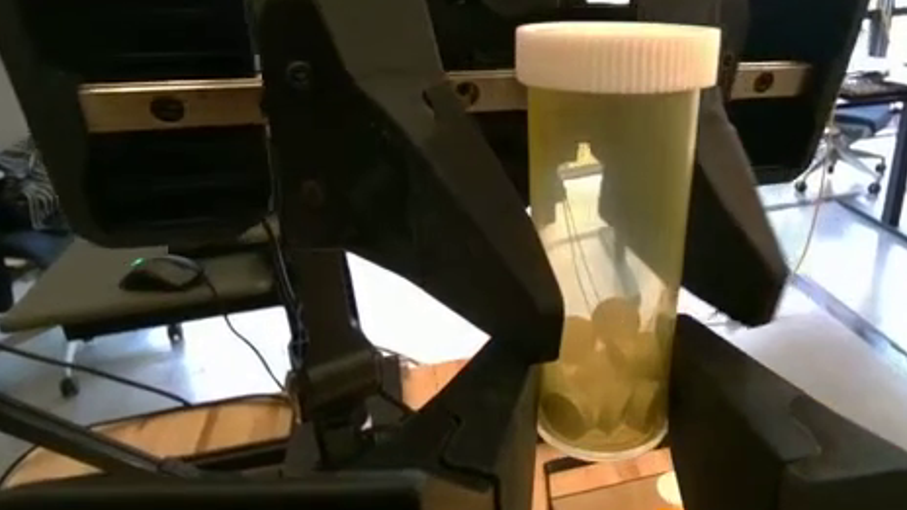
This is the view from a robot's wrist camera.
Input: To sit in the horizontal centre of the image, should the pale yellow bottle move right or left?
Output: left
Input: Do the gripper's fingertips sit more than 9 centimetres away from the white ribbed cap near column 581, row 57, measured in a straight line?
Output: no
